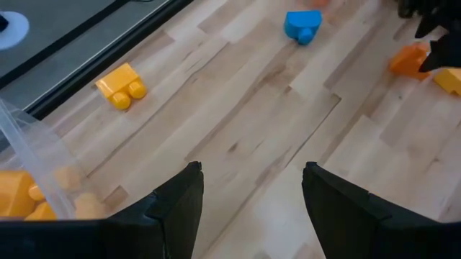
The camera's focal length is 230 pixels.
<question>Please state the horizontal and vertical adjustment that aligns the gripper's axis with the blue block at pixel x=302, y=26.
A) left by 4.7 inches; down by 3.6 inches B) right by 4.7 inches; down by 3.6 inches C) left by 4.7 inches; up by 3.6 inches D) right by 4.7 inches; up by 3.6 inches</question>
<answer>D) right by 4.7 inches; up by 3.6 inches</answer>
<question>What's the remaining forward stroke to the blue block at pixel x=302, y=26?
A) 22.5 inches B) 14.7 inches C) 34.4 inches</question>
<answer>B) 14.7 inches</answer>
